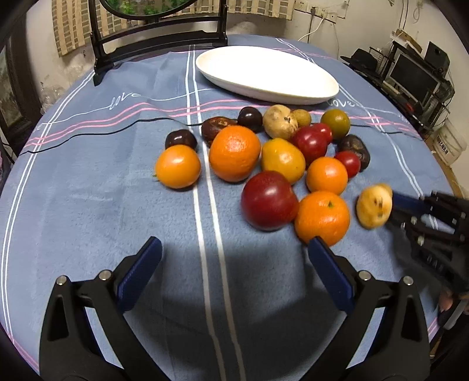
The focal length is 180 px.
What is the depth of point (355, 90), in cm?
30.3
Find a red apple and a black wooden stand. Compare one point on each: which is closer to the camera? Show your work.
Red apple: at (268, 200), depth ≈ 11.4 cm
Black wooden stand: at (159, 43), depth ≈ 33.2 cm
Comparison: 11.4 < 33.2
Answer: red apple
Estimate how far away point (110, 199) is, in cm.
13.8
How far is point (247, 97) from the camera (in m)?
0.225
